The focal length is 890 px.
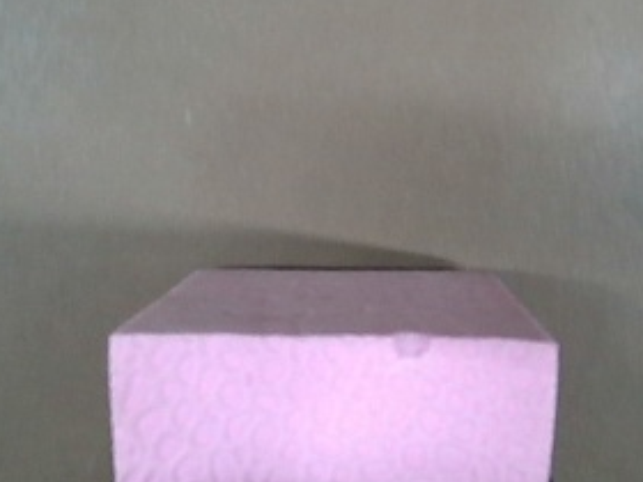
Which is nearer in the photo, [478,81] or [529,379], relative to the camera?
[529,379]

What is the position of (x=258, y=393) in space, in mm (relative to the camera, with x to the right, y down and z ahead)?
(-8, 20, 118)

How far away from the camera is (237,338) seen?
11.7 cm

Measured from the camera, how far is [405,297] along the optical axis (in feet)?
0.493

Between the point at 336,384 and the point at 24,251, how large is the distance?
97mm

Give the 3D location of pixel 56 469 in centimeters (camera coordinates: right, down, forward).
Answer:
(-5.5, 4.8, 19.7)

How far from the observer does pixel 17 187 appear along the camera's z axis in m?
0.188

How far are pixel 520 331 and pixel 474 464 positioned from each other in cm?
1.9

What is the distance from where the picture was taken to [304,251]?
0.623 feet

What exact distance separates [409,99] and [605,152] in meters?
0.044

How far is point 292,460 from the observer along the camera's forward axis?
12.0cm

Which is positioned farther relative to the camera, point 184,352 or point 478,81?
point 478,81

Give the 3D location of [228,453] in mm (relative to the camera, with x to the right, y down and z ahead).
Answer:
(-12, 27, 120)

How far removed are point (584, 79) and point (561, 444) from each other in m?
0.080

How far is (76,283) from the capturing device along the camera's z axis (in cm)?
19.1

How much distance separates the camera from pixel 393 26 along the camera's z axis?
0.600 ft

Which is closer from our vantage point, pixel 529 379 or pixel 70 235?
pixel 529 379

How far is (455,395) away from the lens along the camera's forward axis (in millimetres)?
118

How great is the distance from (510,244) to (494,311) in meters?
0.053

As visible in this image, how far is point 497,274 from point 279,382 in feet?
0.280

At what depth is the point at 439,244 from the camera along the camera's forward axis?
0.622 ft
